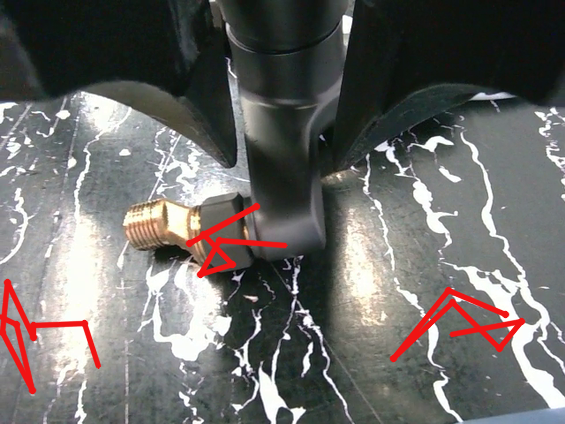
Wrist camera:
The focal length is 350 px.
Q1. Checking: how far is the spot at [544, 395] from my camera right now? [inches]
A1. 4.9 inches

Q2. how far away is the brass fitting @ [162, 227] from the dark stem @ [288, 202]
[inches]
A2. 2.0 inches

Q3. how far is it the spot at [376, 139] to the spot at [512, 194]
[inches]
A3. 4.2 inches

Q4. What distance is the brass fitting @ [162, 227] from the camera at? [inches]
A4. 5.3 inches

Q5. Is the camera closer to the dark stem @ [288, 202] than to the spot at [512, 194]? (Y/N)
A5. Y

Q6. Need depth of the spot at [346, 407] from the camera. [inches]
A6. 4.9 inches

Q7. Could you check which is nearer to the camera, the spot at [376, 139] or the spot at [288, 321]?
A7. The spot at [376, 139]

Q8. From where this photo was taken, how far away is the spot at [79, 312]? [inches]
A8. 5.5 inches

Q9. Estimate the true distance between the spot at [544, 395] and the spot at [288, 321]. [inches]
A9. 3.8 inches

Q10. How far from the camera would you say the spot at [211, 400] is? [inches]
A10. 4.9 inches

